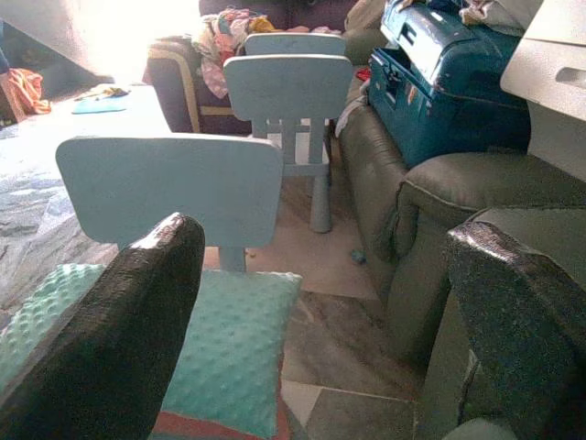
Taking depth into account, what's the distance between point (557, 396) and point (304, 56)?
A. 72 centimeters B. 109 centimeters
B.

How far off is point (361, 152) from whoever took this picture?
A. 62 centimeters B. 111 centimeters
B.

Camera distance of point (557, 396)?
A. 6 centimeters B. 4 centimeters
A.

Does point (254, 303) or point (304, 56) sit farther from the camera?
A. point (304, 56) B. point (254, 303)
A.

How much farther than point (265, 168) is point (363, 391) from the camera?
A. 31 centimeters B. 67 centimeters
A.

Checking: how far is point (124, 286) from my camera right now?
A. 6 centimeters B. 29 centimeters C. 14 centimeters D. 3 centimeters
A.

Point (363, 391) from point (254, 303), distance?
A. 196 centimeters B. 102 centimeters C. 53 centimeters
C.

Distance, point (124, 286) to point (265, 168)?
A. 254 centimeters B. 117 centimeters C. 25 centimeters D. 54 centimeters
D.

